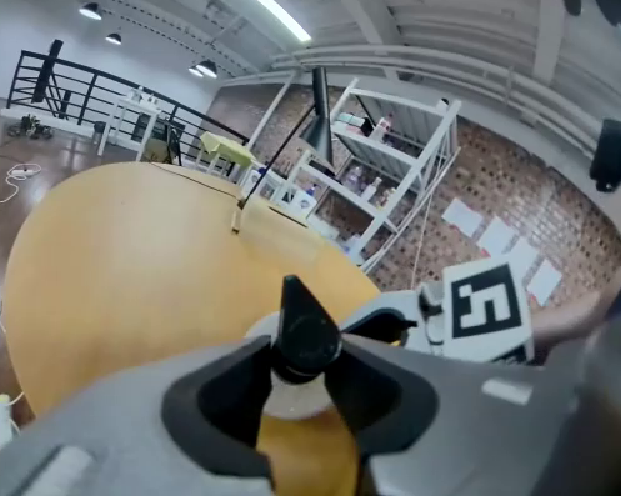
Ranking the black pump seen at (306, 335) and the point at (350, 115) by depth, the farther comes out as the point at (350, 115).
Of the two, the point at (269, 105) and the point at (361, 345), the one nearest the camera is the point at (361, 345).
Measured point to point, the black pump seen at (306, 335) and the point at (269, 105) are 4.0 m apart.
From the viewpoint of this photo, the point at (234, 80) is 3.7 m away.
